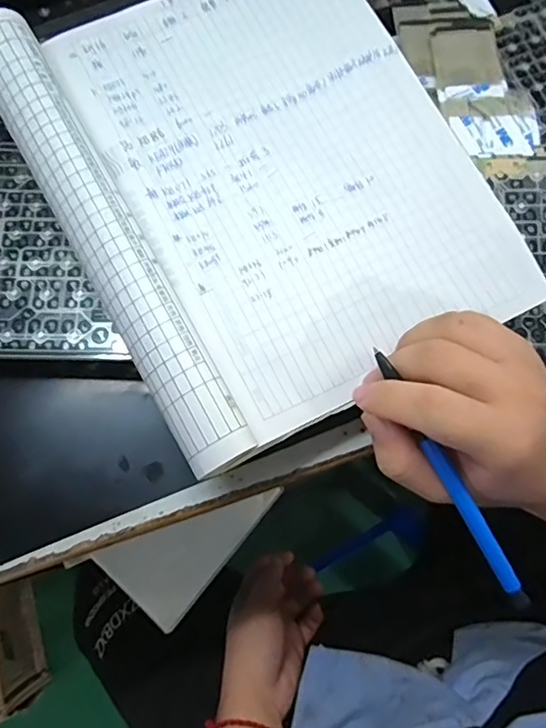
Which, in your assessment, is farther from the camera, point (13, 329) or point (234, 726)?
point (234, 726)

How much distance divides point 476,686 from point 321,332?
30.4cm

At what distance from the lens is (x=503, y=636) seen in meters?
0.459

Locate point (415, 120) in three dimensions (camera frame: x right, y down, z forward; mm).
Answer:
(85, -147, 320)

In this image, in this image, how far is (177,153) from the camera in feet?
1.042

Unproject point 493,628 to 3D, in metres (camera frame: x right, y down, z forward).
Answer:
(0.184, 0.220, 0.469)

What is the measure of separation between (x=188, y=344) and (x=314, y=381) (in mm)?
70

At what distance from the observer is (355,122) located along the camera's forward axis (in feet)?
1.074

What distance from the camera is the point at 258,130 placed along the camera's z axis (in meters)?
0.325

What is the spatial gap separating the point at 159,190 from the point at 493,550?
258 millimetres

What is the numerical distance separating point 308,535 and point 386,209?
0.649m

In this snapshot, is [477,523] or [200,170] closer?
[477,523]

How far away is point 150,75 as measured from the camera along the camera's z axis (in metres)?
0.333

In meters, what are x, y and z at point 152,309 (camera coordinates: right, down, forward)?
(-0.059, -0.027, 0.266)

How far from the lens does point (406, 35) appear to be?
0.368 meters

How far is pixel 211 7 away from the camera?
13.57 inches

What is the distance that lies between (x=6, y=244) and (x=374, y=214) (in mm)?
218

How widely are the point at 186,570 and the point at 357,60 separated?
0.403 meters

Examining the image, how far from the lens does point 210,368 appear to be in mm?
262

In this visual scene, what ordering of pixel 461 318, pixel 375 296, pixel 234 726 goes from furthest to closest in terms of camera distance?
pixel 234 726
pixel 375 296
pixel 461 318

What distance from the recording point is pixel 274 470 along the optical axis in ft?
1.022

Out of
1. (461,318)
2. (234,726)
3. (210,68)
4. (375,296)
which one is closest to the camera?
(461,318)

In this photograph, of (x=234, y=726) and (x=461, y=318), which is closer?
(x=461, y=318)
